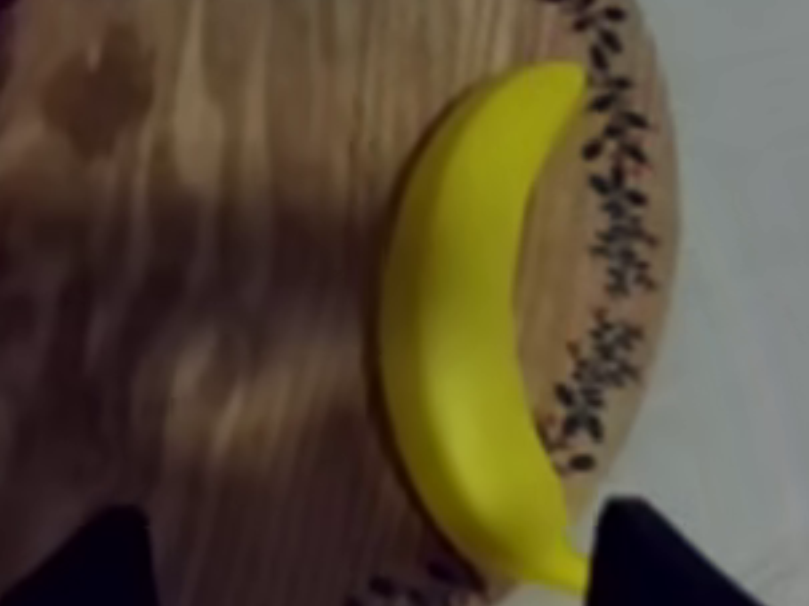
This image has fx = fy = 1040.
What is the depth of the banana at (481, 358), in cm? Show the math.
True size ≈ 11.9 cm
Opposite edges: (481, 86), (481, 564)
Size in pixels = 564 − 86 = 478 px
Distance = focal length × true size ÷ size in pixels = 1040 × 11.9 ÷ 478 = 25.9 cm
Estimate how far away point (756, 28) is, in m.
0.335
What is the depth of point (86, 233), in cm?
24.4
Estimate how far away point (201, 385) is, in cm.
25.0
